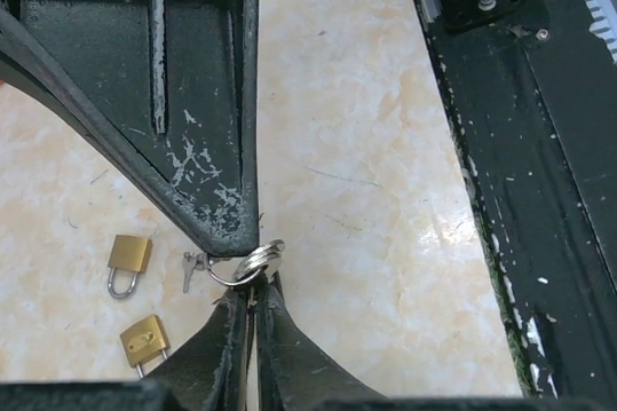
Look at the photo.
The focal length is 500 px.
To grasp the brass padlock @ <131, 246>, the jaws have to slide left.
In the pointing direction, the distance still to close between the jaws and the brass padlock @ <131, 246> is 8 inches.
